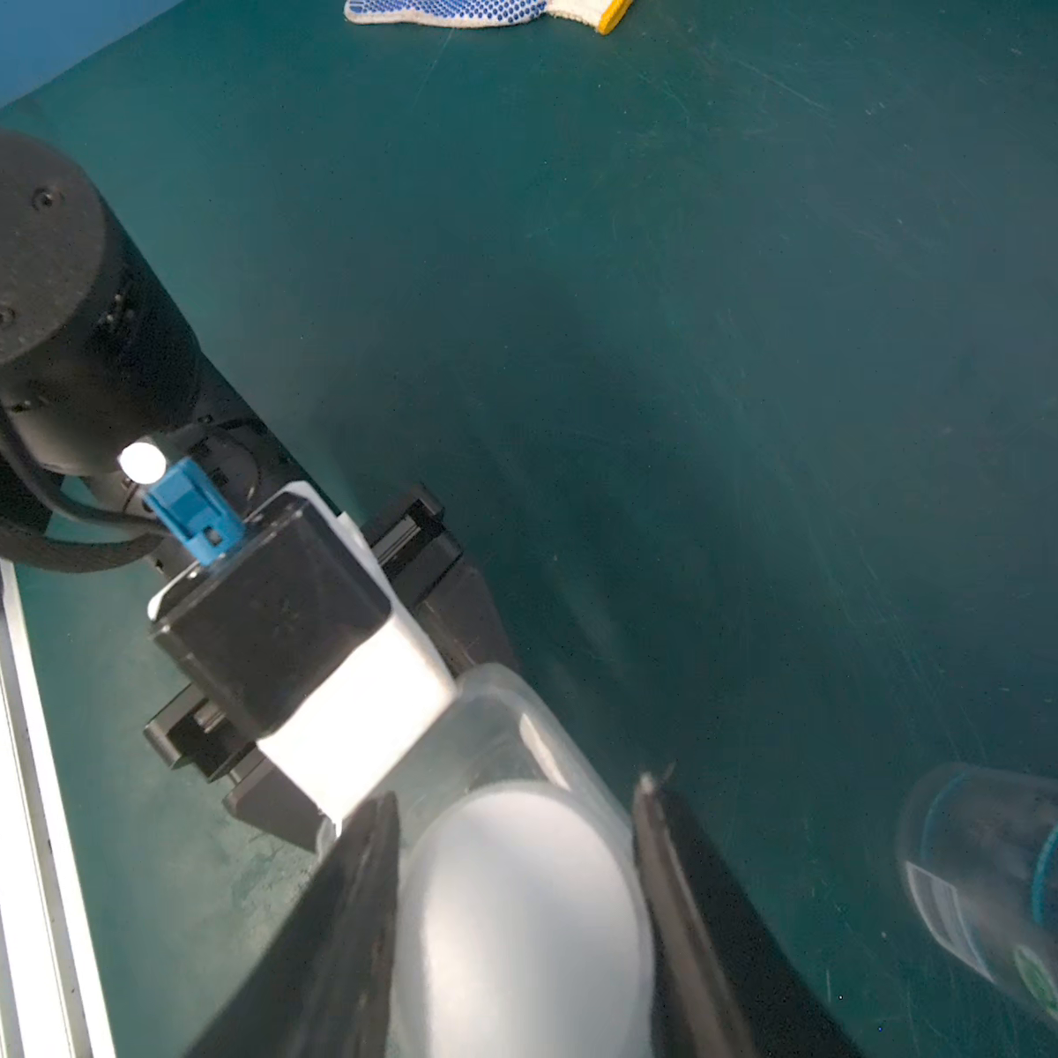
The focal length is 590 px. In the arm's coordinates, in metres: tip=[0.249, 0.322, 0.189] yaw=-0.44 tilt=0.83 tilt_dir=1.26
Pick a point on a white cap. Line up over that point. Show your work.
White cap: at (522, 915)
Spot straight below the gripper: (501, 834)
Error right in the image ≈ 0.005 m
Error up in the image ≈ -0.006 m
Image right, in the arm's axes = (cos(yaw), sin(yaw)) = (cos(-0.44), sin(-0.44)) = (0.905, -0.426)
Image up, in the arm's axes = (-sin(yaw), cos(yaw)) = (0.426, 0.905)
Move = error right * image right + error up * image up = 0.005 * (0.905, -0.426) + (-0.006) * (0.426, 0.905) = (0.002, -0.008) m
Target = tip + move = (0.249, 0.322) + (0.002, -0.008) = (0.251, 0.314) m
Length of the move = sqrt(0.002^2 + (-0.008)^2) = 0.008 m
Lined up already (within 0.02 m)? 0.008 < 0.02, so yes
